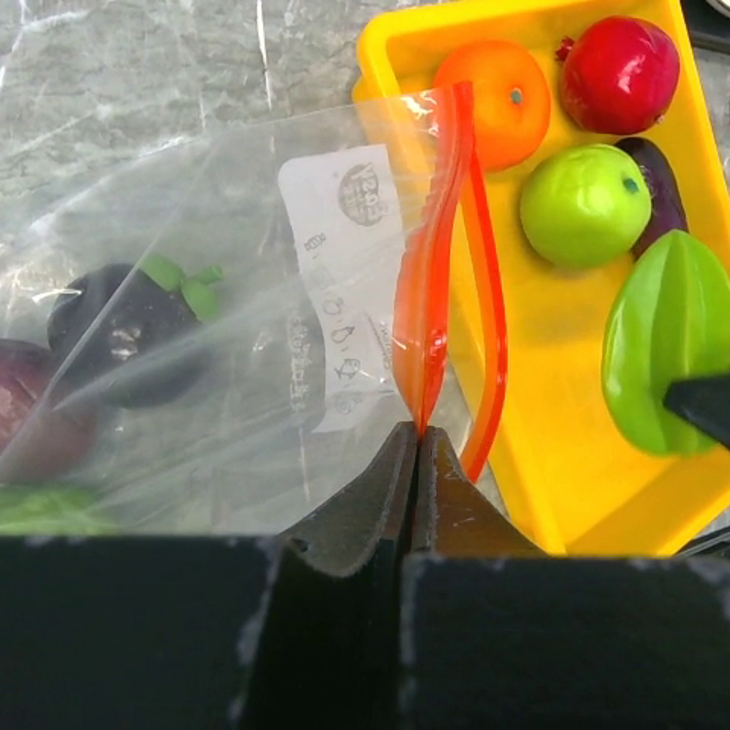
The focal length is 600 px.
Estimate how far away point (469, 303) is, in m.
0.325
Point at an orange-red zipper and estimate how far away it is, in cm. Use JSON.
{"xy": [426, 291], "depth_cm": 14.4}
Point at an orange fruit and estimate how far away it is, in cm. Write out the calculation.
Position in the image: (491, 102)
Edge pixels: (467, 45), (534, 152)
Apparent size = √((534 - 467)² + (152 - 45)²) = 126 px
True size ≈ 7.2 cm
Distance from the camera = focal length · true size / apparent size = 600 · 7.2 / 126 = 34.3 cm
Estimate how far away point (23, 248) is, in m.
0.276
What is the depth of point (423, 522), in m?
0.088
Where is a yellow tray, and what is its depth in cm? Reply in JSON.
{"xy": [574, 457], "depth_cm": 44.4}
